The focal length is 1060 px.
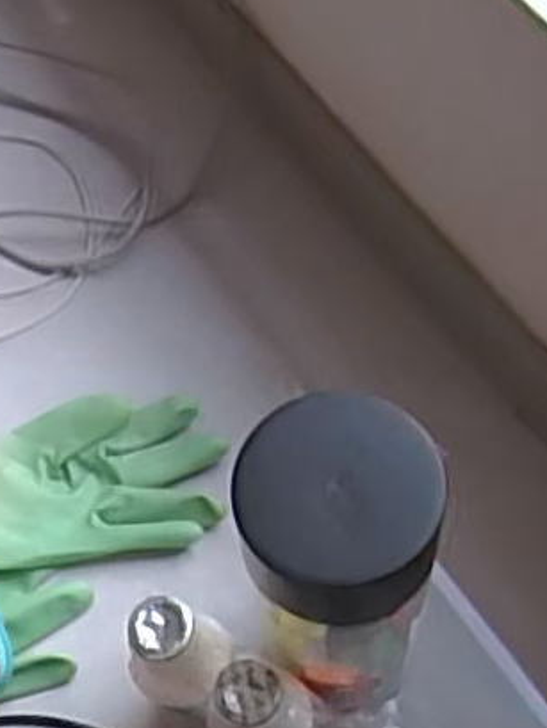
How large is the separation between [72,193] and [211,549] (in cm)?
27.9

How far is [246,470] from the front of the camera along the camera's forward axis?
16.09 inches

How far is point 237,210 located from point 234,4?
0.143 meters

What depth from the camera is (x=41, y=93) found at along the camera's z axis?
0.829 metres

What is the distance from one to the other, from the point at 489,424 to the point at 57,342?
29.4 centimetres

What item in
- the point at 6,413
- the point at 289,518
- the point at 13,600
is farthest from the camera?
the point at 6,413

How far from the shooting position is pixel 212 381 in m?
0.715

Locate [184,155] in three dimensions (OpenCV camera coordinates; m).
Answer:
(-0.064, -0.150, 0.797)

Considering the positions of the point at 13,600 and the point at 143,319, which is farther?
the point at 143,319

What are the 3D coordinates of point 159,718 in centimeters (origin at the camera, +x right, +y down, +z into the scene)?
(-6.5, 20.1, 58.6)

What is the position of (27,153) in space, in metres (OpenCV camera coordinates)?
(-0.180, -0.152, 0.814)

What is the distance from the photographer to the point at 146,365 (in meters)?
0.724

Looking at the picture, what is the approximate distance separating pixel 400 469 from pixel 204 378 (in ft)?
1.064

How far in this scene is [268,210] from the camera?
0.756 m

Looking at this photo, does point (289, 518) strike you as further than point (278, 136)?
No

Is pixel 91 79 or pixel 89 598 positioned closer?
pixel 89 598

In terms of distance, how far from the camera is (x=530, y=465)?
2.202 ft

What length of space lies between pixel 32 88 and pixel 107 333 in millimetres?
219

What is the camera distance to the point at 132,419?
0.673 metres

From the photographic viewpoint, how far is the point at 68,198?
29.87 inches

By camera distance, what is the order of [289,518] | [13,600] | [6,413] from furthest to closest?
1. [6,413]
2. [13,600]
3. [289,518]

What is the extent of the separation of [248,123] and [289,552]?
17.88 inches

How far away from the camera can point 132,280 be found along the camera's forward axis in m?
0.750
